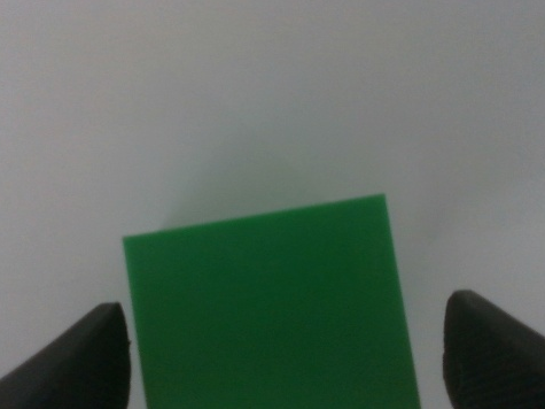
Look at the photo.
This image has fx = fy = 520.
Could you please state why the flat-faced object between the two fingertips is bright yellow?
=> The object between the fingertips is green, not yellow.
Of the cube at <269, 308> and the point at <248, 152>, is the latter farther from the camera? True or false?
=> true
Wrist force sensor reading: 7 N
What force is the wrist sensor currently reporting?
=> 7 N
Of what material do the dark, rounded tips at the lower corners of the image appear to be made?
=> Black rubber or plastic
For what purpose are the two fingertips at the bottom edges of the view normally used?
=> Gripping and holding objects
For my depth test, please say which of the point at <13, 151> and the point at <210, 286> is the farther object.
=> the point at <13, 151>
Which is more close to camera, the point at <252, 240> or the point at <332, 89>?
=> the point at <252, 240>
